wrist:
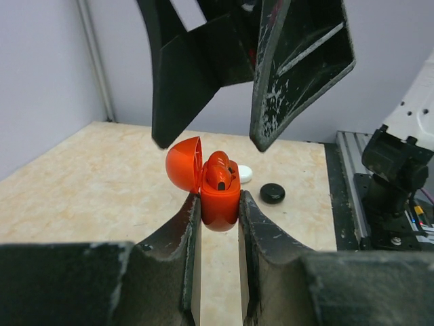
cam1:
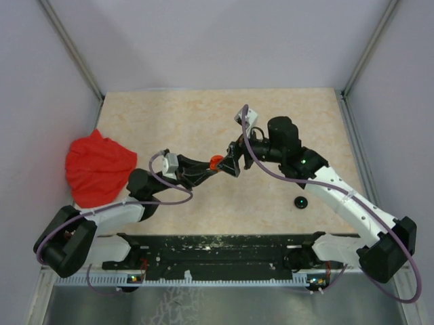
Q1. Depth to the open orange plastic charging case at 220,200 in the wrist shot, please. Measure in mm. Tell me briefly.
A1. 125mm.

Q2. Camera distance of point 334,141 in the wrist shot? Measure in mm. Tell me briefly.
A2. Estimated at 760mm.

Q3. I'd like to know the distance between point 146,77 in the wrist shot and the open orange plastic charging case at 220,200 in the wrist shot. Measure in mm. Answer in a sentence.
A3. That's roughly 767mm.

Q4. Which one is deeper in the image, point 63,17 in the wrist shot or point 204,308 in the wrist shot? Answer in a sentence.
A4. That would be point 63,17 in the wrist shot.

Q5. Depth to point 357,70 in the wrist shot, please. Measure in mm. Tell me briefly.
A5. Roughly 651mm.

